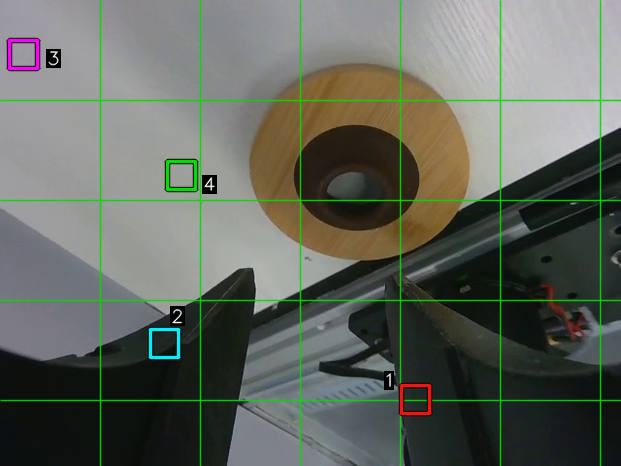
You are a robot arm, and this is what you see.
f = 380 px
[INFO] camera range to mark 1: 4.0 inches.
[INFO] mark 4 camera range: 9.3 inches.
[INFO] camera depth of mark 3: 7.8 inches.
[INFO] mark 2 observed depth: 3.1 inches.
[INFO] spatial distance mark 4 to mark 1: 7.6 inches.
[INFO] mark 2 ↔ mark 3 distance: 8.1 inches.
